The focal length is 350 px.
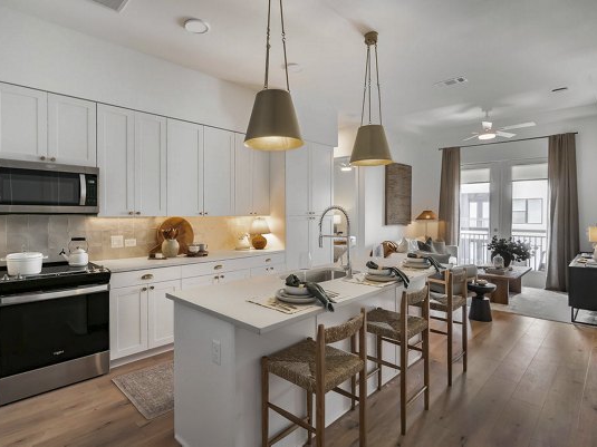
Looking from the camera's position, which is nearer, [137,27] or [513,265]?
[137,27]

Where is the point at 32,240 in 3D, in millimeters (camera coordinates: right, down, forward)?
(-2362, 149, 3043)

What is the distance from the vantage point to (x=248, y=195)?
4485 mm

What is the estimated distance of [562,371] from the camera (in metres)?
3.17

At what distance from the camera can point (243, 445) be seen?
5.84ft

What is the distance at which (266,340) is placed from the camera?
1902mm

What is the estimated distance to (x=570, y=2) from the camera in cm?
286

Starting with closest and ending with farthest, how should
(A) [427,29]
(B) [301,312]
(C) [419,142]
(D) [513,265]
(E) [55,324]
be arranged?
(B) [301,312]
(E) [55,324]
(A) [427,29]
(D) [513,265]
(C) [419,142]

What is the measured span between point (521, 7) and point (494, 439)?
10.5 feet

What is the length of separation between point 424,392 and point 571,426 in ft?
2.99

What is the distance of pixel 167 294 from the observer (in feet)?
6.79

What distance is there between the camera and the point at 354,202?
6.83 metres

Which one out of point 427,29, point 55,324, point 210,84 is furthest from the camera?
point 210,84

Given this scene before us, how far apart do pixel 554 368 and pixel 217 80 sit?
14.6 feet

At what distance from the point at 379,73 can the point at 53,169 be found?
3525 mm

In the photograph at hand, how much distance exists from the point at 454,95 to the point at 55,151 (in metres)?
4.96

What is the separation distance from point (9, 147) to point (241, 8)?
2.14 meters

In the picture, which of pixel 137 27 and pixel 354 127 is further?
pixel 354 127

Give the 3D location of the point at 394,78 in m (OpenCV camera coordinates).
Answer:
(1.17, -1.77, 4.36)

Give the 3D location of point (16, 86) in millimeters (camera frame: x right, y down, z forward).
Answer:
(-2243, -1090, 2714)

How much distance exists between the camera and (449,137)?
25.2 feet

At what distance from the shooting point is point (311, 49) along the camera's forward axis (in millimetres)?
3498

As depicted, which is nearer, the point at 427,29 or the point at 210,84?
the point at 427,29
